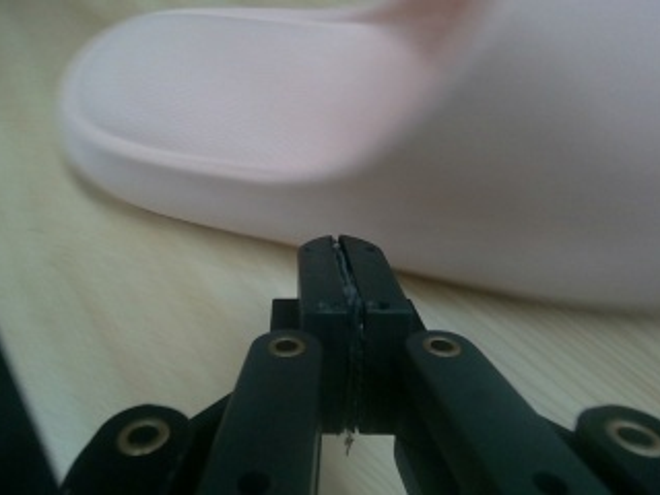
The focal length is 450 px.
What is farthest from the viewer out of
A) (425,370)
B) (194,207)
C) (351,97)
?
(351,97)

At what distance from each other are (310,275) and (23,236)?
0.120 meters

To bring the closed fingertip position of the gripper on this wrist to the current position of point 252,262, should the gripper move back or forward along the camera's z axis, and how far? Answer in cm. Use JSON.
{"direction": "forward", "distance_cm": 3.5}

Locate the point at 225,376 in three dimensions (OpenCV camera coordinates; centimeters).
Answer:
(-3.1, 3.8, 13.0)

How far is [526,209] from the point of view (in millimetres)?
121

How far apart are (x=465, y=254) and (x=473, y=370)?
7.2 centimetres

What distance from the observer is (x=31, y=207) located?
0.155 meters

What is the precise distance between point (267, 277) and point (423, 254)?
0.050 meters

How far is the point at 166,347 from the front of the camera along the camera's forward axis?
0.133 meters

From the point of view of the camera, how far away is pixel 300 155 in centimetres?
15.6

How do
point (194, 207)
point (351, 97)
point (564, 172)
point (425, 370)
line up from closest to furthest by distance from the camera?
1. point (425, 370)
2. point (564, 172)
3. point (194, 207)
4. point (351, 97)

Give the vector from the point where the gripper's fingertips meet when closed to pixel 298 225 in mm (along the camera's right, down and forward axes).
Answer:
(-10, -13, 18)

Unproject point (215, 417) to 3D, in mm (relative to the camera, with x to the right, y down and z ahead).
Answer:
(-16, 24, 62)

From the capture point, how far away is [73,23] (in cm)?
20.9

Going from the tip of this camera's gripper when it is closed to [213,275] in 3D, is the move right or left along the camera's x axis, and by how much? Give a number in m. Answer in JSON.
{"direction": "left", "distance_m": 0.039}

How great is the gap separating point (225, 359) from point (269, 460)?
86mm

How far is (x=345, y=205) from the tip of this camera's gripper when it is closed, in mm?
19

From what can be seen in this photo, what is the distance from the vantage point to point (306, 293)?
8.3cm

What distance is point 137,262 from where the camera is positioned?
147 mm

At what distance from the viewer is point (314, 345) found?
71 millimetres

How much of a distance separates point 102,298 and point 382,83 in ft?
0.425

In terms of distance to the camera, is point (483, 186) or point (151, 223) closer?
point (483, 186)

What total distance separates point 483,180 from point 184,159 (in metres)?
0.086

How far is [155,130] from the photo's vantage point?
0.158 meters

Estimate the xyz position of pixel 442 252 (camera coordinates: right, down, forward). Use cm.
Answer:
(3.3, 0.2, 13.5)

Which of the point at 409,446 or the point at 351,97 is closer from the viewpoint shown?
the point at 409,446
